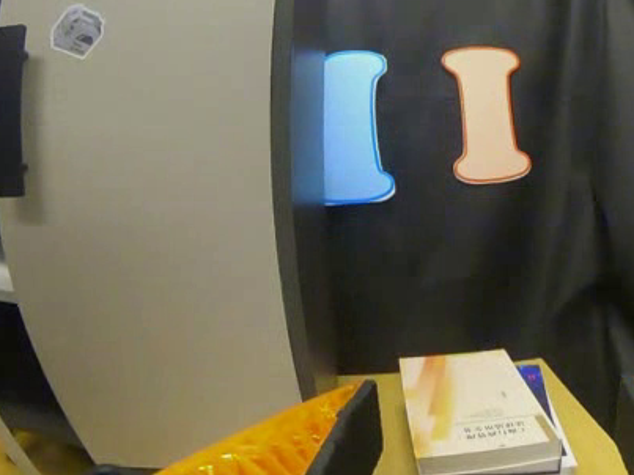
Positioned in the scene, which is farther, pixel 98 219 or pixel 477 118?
pixel 477 118

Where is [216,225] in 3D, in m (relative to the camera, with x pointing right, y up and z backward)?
(-0.079, 0.008, -0.388)

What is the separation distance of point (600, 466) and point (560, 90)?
0.895m

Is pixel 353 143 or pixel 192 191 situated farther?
pixel 353 143

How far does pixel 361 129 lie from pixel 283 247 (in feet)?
1.735

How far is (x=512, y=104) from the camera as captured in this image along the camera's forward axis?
97.8cm

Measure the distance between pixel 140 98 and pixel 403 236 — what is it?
73.0cm

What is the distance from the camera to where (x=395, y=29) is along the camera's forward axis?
91.7 centimetres

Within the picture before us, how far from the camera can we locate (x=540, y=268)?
1.056m

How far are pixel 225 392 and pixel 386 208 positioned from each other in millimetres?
637

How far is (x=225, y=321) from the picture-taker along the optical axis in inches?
16.12

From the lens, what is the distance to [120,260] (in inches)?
15.14

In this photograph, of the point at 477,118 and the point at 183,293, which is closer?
the point at 183,293

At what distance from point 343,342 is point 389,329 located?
10.2 centimetres

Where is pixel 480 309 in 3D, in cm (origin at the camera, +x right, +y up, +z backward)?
(35.2, -18.5, -106.5)

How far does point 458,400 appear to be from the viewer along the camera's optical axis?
26.74 inches

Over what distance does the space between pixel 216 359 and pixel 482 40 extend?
2.946 feet

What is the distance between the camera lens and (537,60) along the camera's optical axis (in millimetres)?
968

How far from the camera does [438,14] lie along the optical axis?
92.4cm

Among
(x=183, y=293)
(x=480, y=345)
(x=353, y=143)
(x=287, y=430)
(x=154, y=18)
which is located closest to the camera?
(x=287, y=430)

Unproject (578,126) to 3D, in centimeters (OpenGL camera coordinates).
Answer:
(58.6, 28.5, -100.6)

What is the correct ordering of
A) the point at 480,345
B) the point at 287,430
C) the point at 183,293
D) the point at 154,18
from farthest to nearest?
the point at 480,345, the point at 183,293, the point at 154,18, the point at 287,430

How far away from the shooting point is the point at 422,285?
1032mm
